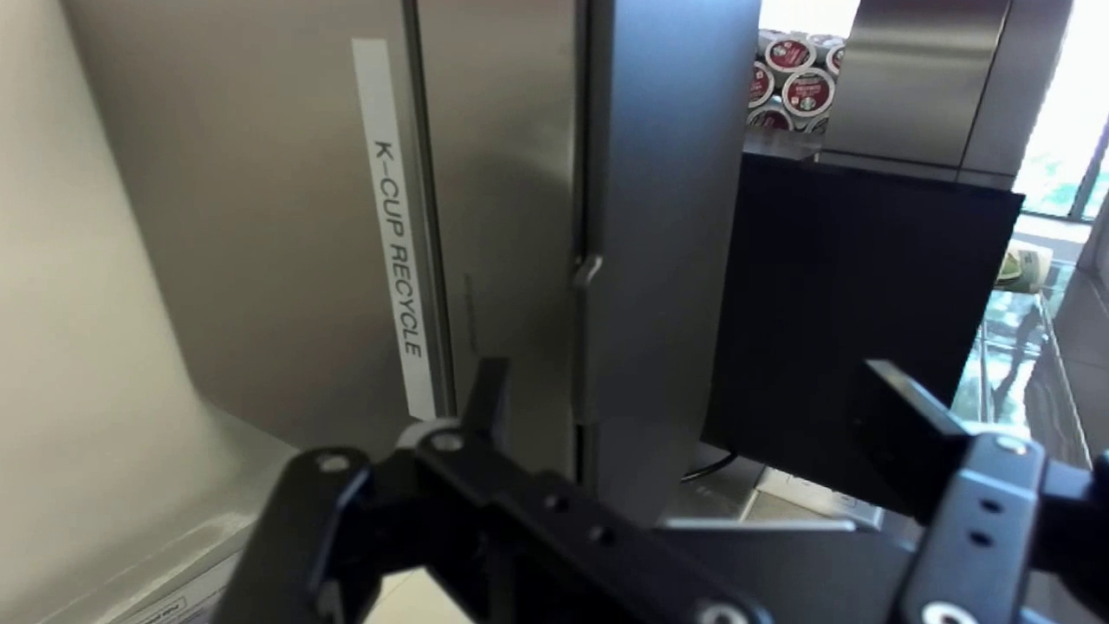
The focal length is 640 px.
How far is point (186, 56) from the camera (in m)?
0.20
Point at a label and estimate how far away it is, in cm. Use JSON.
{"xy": [371, 50], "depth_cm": 15.8}
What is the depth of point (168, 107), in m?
0.22
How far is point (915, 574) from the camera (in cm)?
7.6
